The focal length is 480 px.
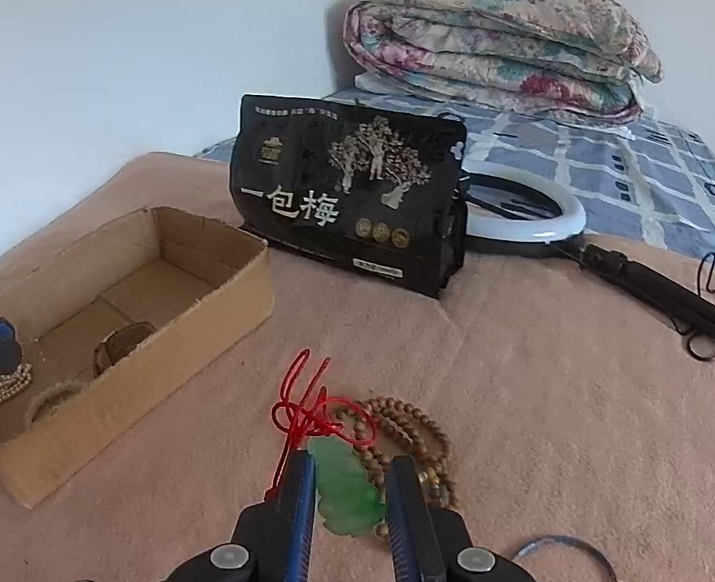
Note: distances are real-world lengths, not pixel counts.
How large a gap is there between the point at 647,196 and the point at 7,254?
0.94 metres

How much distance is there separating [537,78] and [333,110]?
31.15 inches

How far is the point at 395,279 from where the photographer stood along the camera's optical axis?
0.42 metres

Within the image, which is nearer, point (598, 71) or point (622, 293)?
point (622, 293)

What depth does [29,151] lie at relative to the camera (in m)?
0.51

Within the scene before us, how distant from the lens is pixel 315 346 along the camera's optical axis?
0.36m

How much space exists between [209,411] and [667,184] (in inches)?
34.11

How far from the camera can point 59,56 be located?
504mm

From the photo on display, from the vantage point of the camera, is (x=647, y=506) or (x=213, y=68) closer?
(x=647, y=506)

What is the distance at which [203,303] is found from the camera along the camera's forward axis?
30.8 cm

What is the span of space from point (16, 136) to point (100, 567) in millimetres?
539

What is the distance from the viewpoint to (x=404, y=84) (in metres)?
1.11

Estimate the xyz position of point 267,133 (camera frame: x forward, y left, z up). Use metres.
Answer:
(0.453, 0.087, 0.156)

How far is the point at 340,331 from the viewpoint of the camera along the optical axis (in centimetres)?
37.9

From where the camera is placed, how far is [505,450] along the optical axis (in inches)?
11.13

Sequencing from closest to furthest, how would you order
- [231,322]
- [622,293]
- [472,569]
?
[472,569]
[231,322]
[622,293]

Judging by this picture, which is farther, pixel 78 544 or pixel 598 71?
pixel 598 71

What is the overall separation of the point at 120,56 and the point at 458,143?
0.54 metres

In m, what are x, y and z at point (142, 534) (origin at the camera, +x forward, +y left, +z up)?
(0.230, 0.123, -0.136)

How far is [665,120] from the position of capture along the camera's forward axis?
4.114 ft

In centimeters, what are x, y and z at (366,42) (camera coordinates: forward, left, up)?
(106.7, -2.6, 60.5)

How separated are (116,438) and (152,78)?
60.8cm

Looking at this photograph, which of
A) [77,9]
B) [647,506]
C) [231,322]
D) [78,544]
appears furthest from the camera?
[77,9]
